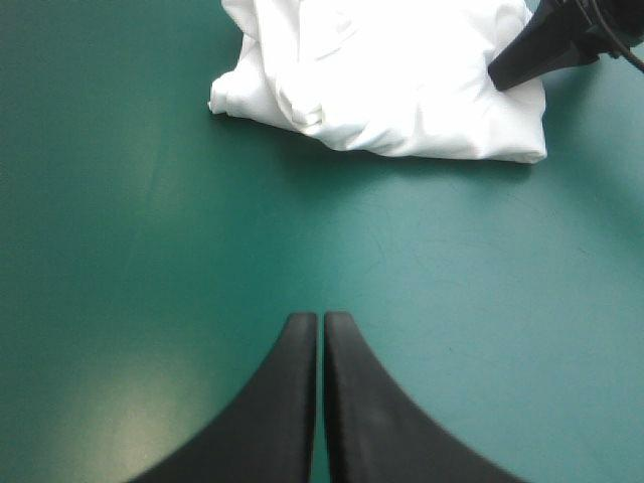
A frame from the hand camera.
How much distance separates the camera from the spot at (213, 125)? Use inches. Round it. Close to 16 inches.
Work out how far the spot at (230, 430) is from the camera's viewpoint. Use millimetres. Depth: 71 millimetres.
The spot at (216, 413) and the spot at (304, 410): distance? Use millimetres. It comes to 263 millimetres.
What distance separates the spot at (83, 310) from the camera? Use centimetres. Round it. The spot at (83, 310) sits about 35 centimetres away.
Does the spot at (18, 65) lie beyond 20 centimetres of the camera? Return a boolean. true
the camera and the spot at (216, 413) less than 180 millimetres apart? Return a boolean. false
